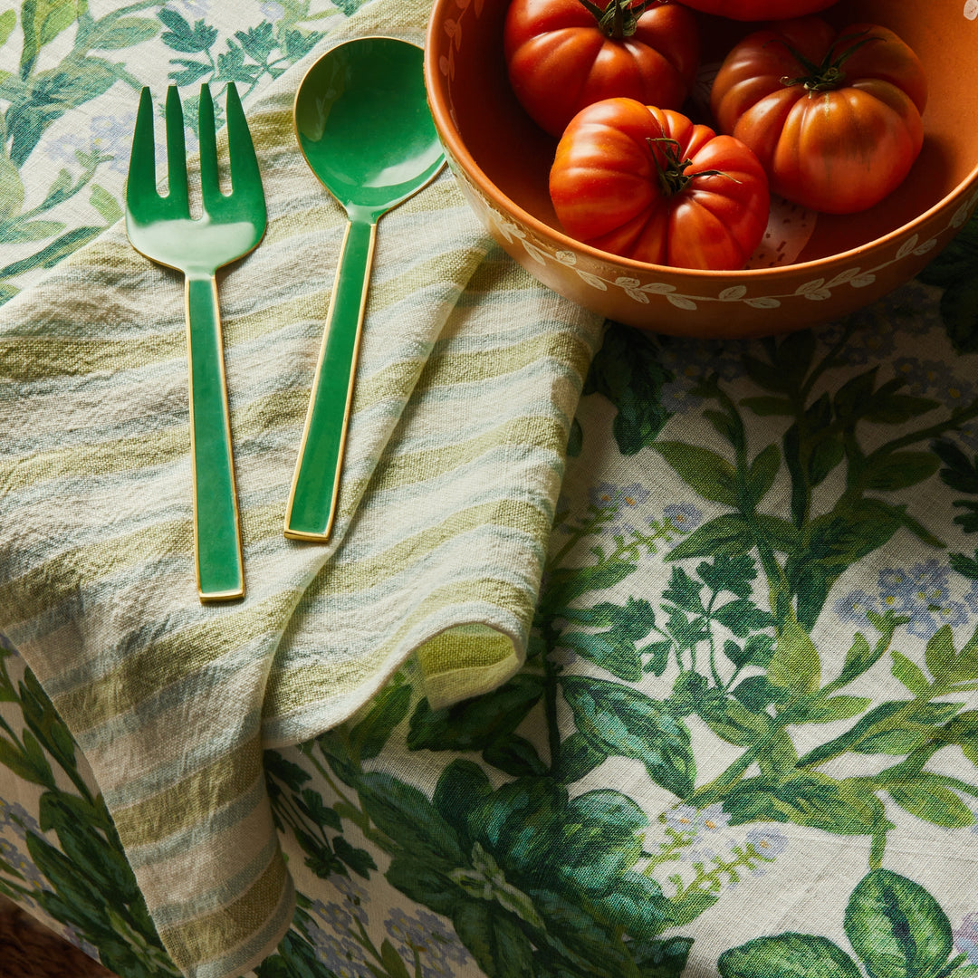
What's the distance to the green serving fork near (205, 322) from the camera position? Roughly is fine.
Approximately 705 mm.

Please work out how wide the spoon handle near (331, 391) is. Roughly is fine.
Approximately 18 mm.

Whats the length of the green serving spoon near (367, 182)
Roughly is fine.
Approximately 257 mm.

gripper aperture needed for the fork tine near (176, 154)? Roughly is fine.
Approximately 10 mm.

What is the longest dimension of the green serving fork near (205, 322)? Roughly is fine.
Approximately 247 mm.

